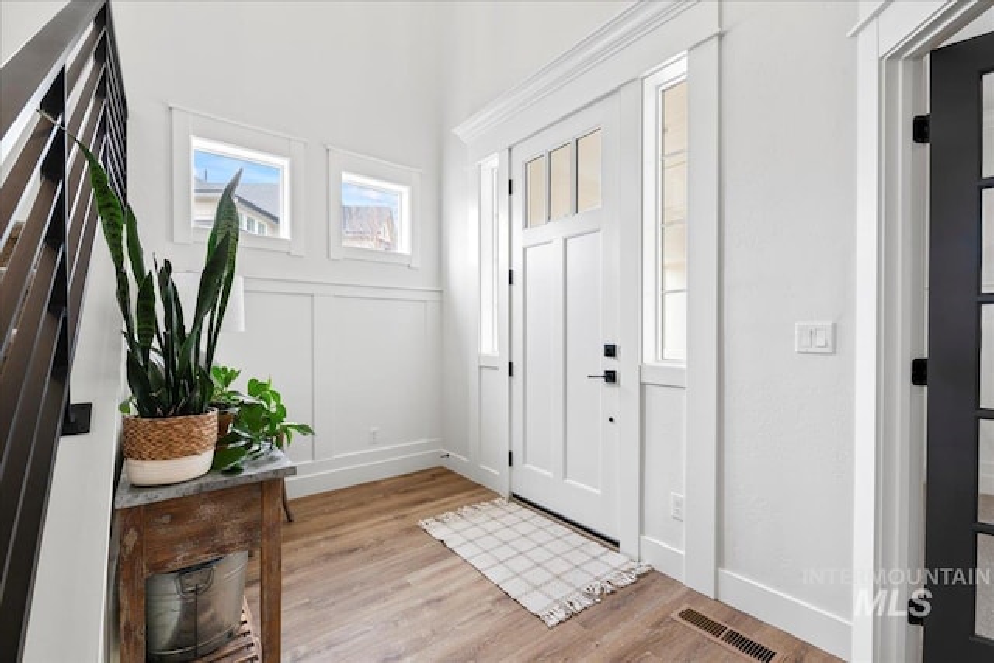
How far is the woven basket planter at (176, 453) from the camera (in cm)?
119.0
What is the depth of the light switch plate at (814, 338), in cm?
170.3
